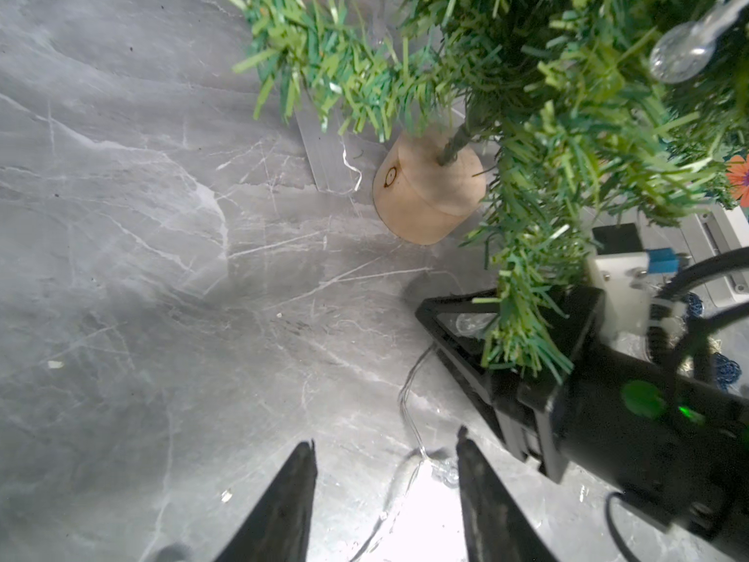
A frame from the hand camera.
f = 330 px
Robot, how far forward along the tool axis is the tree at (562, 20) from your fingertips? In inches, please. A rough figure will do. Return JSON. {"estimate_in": 3}
